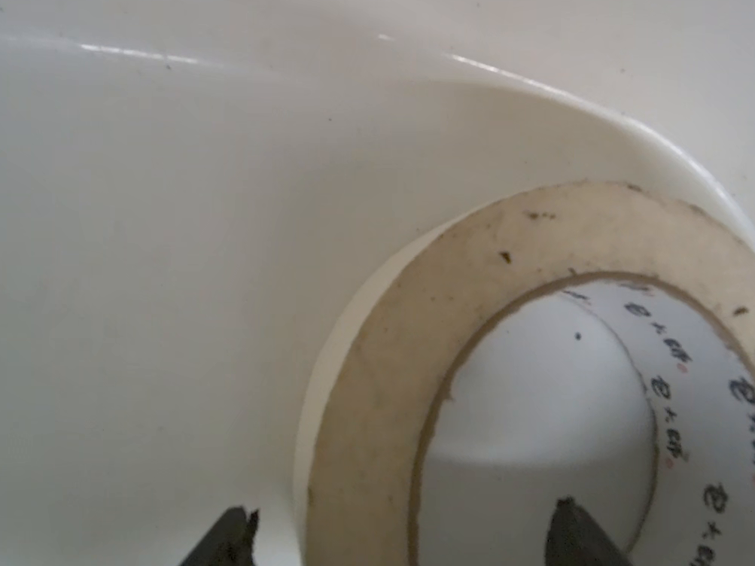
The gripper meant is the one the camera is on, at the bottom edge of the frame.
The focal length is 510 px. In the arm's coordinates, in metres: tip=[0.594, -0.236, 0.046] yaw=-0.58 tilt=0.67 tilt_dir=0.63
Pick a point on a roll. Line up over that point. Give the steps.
Roll: at (740, 546)
Spot straight below the gripper: (411, 538)
Gap right in the image ≈ 0.070 m
Gap up in the image ≈ -0.006 m
Image right, in the arm's axes = (cos(yaw), sin(yaw)) = (cos(-0.58), sin(-0.58)) = (0.836, -0.548)
Image up, in the arm's axes = (-sin(yaw), cos(yaw)) = (0.548, 0.836)
Move = gap right · image right + gap up · image up = 0.070 · (0.836, -0.548) + (-0.006) · (0.548, 0.836) = (0.055, -0.043) m
New position = tip + move = (0.594, -0.236) + (0.055, -0.043) = (0.649, -0.279) m
Distance to move = √(0.055² + (-0.043)²) = 0.070 m
Lined up before moving (within 0.02 m)? 0.070 ≥ 0.02, so no
